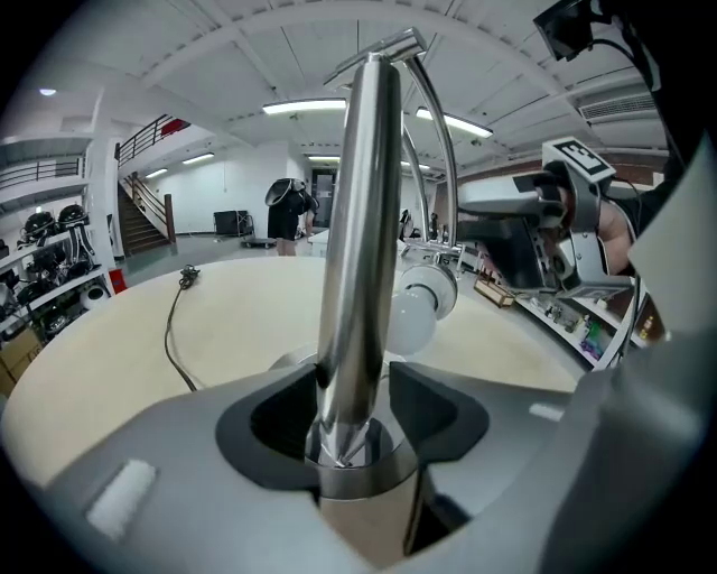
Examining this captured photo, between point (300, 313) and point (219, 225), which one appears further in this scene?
point (219, 225)

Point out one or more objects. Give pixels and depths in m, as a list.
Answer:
- lamp stem [355,224]: 0.085 m

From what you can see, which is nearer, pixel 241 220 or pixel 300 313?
pixel 300 313

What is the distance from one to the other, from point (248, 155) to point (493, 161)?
6089 mm

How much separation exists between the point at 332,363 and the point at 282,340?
0.176 meters

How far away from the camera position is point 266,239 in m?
4.145

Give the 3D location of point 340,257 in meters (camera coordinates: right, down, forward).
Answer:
(-0.006, -0.012, 0.073)

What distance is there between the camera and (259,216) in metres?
4.073

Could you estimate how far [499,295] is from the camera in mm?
2005

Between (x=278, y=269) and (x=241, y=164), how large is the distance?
514.8 centimetres

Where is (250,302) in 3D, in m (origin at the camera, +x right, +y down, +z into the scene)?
(-0.208, 0.035, 0.308)

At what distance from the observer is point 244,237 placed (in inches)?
153.32

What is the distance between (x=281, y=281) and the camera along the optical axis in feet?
1.349

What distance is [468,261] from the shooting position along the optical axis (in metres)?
3.845

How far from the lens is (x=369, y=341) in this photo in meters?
0.077

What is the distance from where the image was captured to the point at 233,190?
12.135 feet

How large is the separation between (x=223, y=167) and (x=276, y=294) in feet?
18.409

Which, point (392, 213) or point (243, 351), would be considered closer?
point (392, 213)
